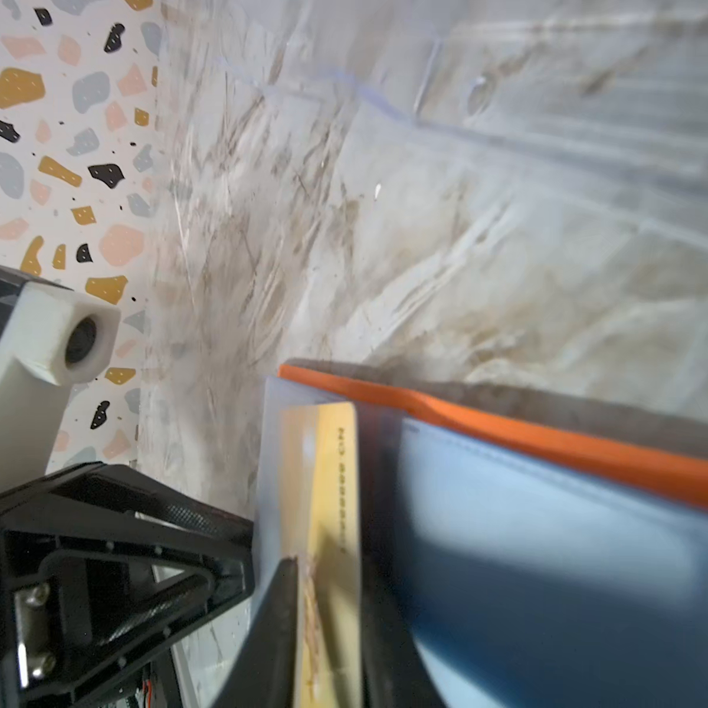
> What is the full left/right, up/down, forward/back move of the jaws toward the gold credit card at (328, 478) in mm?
1 millimetre to the right, 20 millimetres up, 9 millimetres forward
